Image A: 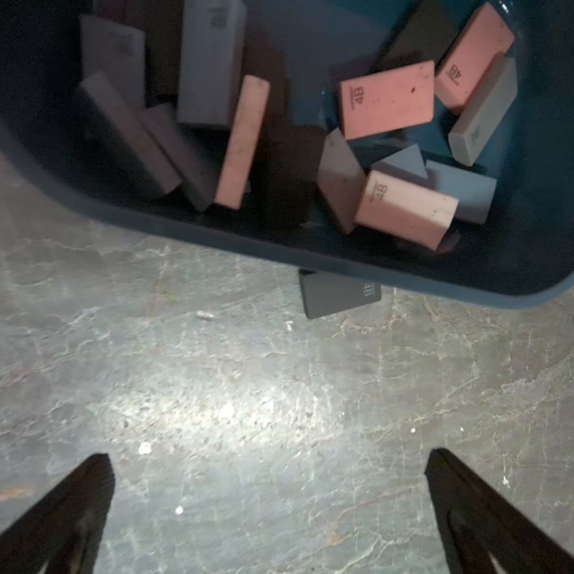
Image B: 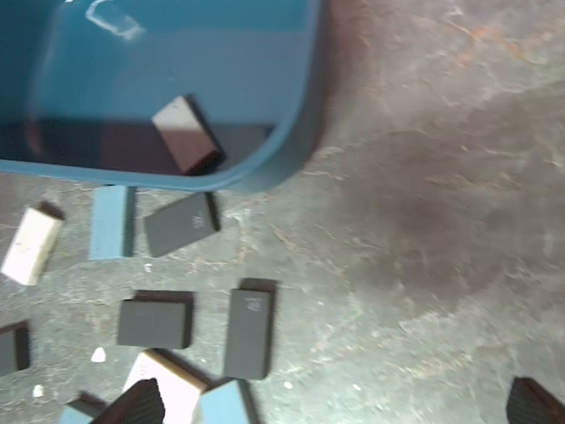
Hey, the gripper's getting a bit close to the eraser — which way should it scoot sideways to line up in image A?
Right
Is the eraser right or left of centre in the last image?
Left
